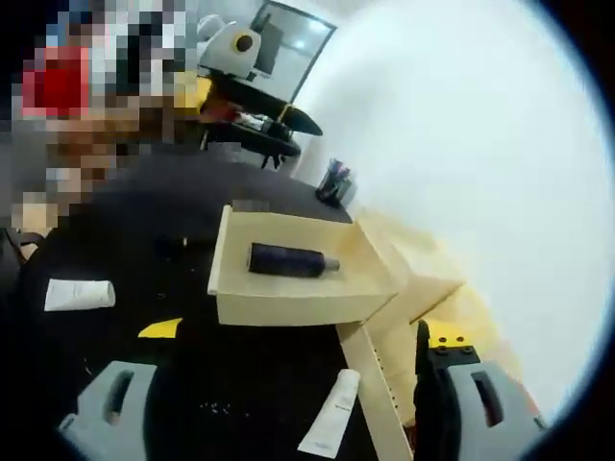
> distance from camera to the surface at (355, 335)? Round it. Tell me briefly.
From the lens, the surface at (355, 335) is about 0.23 meters away.
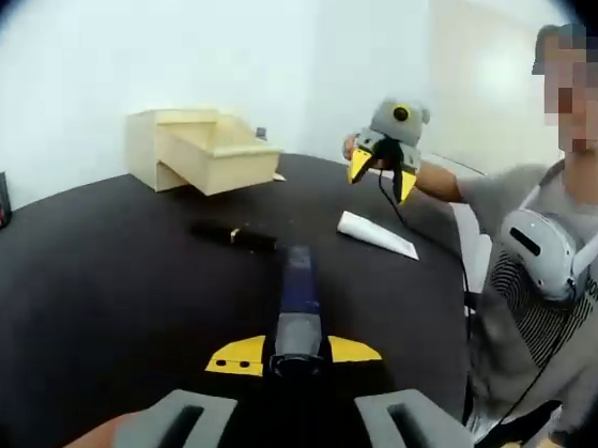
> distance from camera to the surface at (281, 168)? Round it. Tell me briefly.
From the lens, the surface at (281, 168) is about 0.63 meters away.
